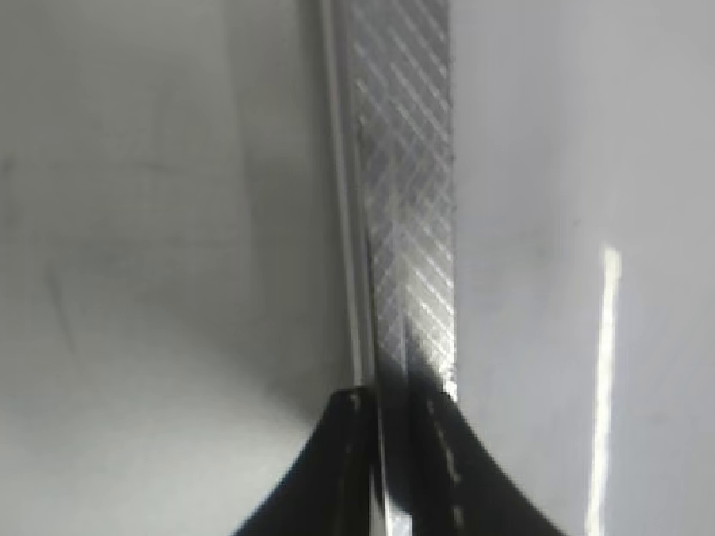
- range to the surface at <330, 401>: 4.4 inches
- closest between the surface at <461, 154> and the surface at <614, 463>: the surface at <461, 154>
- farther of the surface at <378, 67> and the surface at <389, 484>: the surface at <389, 484>
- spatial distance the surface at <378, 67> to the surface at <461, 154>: 0.8 inches
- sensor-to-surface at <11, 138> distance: 3.7 inches
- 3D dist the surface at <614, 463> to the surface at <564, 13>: 3.4 inches
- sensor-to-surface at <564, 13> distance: 4.1 inches
